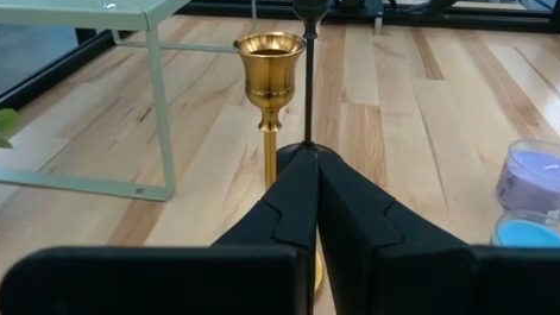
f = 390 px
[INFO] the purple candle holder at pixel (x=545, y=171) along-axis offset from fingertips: 16.2 cm.
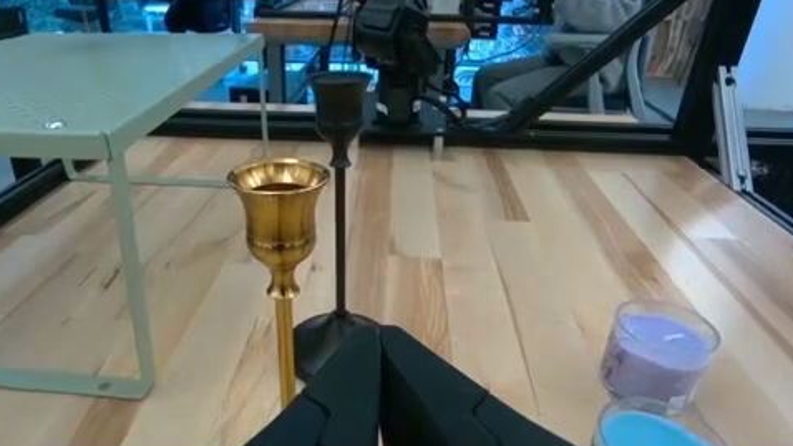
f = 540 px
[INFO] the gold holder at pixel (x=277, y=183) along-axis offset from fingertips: 8.4 cm.
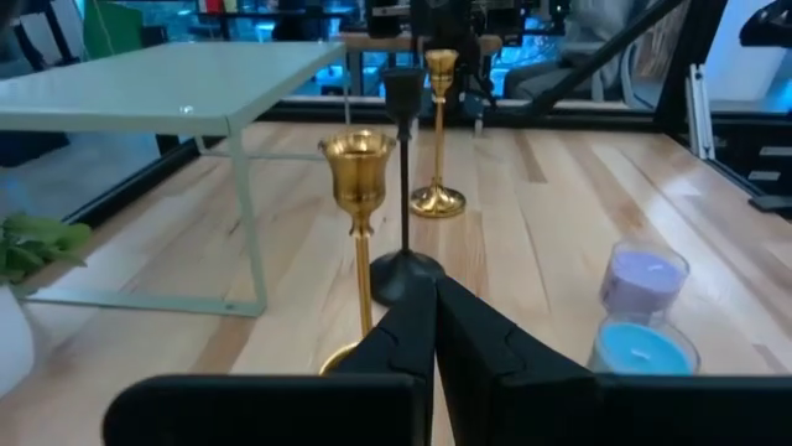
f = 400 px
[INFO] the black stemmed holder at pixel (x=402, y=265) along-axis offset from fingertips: 21.0 cm.
